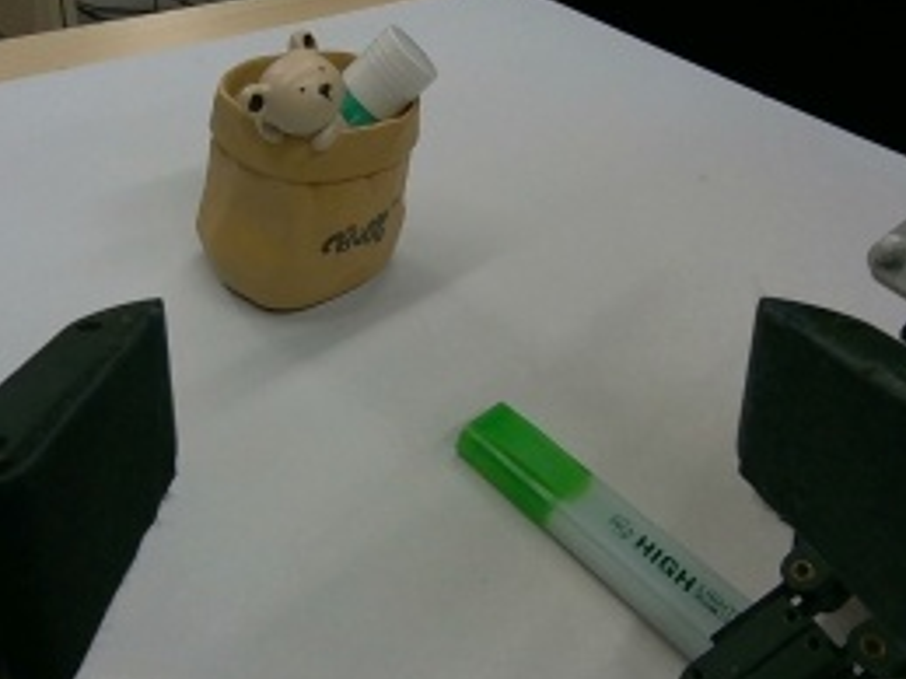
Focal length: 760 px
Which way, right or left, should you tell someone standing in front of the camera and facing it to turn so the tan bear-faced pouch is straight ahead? Right
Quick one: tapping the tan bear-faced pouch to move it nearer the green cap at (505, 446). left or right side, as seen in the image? Left
